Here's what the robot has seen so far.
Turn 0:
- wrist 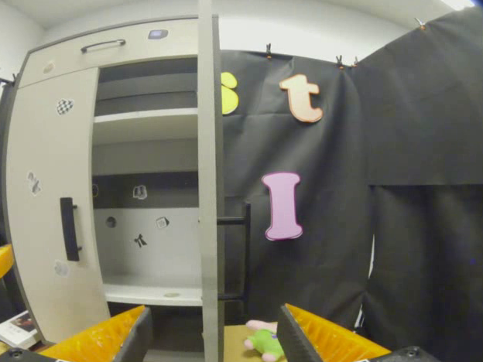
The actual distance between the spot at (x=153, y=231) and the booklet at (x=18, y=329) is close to 674 millimetres.
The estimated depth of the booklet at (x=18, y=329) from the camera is 413 millimetres.
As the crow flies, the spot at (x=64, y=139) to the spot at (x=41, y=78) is 241 millimetres.
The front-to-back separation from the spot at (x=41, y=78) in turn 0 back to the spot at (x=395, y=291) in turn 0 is 440 millimetres.
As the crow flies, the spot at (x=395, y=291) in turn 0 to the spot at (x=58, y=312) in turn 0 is 1280 millimetres.
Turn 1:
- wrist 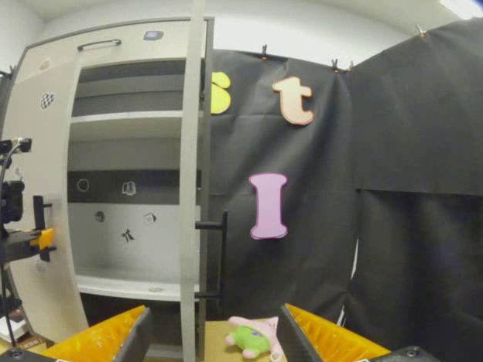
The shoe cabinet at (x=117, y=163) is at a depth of 784 millimetres.
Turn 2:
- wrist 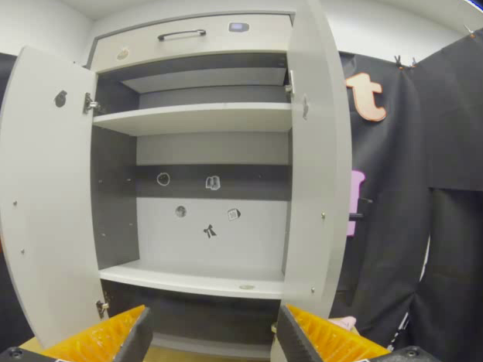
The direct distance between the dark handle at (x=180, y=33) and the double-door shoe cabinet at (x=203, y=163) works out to 494 millimetres.
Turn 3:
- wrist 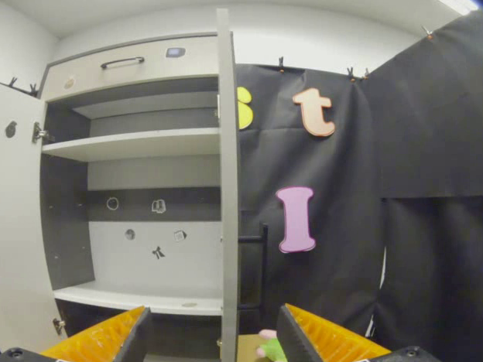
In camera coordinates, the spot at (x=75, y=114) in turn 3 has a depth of 668 millimetres.
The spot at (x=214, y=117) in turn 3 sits 829 millimetres from the camera.
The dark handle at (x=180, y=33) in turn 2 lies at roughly 501 millimetres from the camera.
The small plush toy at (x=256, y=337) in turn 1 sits 709 millimetres from the camera.
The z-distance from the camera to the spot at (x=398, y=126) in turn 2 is 1010 millimetres.
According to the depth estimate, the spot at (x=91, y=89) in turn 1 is 640 millimetres from the camera.
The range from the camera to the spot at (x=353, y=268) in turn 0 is 1092 millimetres.
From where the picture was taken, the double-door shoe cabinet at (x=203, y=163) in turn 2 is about 846 millimetres away.
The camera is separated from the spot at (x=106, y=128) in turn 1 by 551 millimetres.
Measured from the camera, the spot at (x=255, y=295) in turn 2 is 535 millimetres away.
